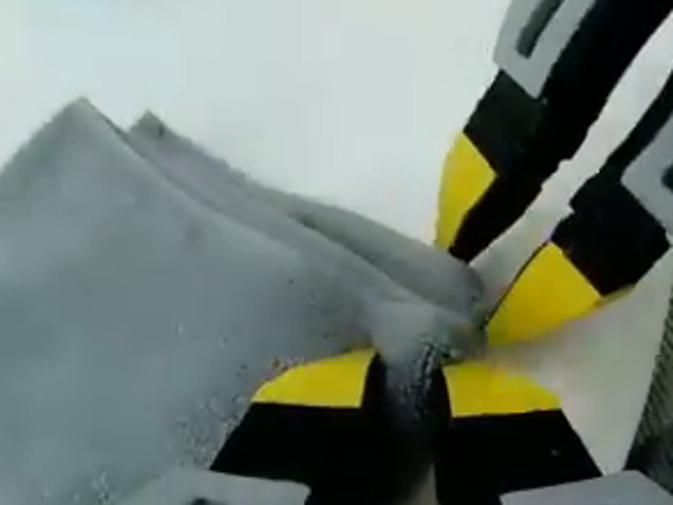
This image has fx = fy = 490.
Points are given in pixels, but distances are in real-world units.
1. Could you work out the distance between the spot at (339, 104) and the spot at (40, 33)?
343 millimetres.
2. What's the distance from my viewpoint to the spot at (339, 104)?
226 millimetres.
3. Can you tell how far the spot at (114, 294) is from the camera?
151 millimetres.
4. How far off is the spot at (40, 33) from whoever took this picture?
368 millimetres.
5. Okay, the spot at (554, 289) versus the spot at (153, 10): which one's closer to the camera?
The spot at (554, 289).
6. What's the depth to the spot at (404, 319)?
129 millimetres.
